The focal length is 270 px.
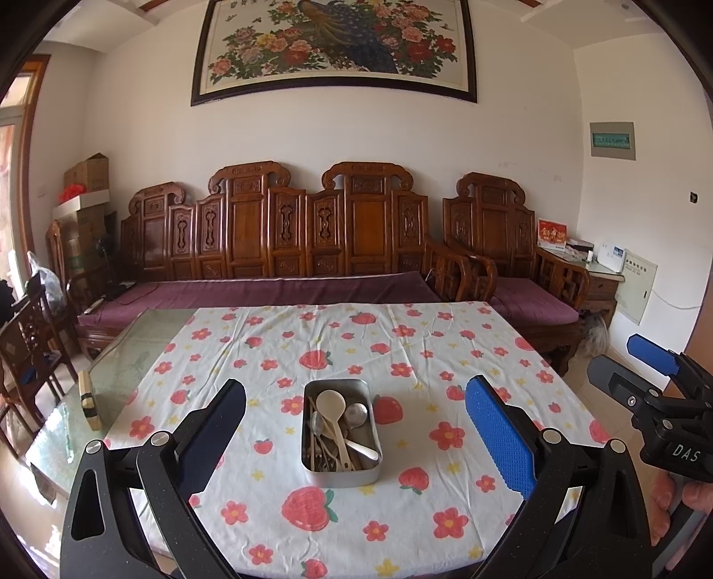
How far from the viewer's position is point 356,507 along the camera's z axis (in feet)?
1.071

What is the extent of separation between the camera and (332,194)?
1462 mm

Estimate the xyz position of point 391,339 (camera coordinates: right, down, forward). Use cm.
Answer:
(9.7, 10.1, 75.3)

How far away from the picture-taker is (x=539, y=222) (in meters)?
1.544

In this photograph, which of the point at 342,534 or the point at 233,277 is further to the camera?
the point at 233,277

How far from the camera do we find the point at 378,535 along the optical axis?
28.2 cm

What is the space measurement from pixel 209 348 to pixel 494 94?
6.854ft

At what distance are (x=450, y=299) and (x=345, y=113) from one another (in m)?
1.199

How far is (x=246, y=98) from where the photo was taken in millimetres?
1214

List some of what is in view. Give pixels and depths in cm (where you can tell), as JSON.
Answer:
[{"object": "carved wooden sofa", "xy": [285, 250], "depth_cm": 150.1}, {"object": "glass table", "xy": [129, 352]}, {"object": "cream plastic spoon", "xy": [332, 403], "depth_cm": 49.4}, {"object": "flowered cloth", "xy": [401, 339], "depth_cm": 75.4}, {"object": "rectangular metal tin", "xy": [308, 432]}, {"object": "small wooden block", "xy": [89, 401]}]

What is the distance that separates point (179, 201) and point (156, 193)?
0.218 meters

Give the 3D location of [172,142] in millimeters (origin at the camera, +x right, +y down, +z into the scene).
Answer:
(-1199, -1050, 1262)

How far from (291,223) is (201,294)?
0.635 metres

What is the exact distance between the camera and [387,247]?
5.027 feet

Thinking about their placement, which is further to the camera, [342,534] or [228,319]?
[228,319]

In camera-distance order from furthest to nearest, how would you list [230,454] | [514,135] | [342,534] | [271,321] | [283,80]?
1. [514,135]
2. [283,80]
3. [271,321]
4. [230,454]
5. [342,534]

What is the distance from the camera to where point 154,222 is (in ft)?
4.611

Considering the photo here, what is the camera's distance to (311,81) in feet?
3.934
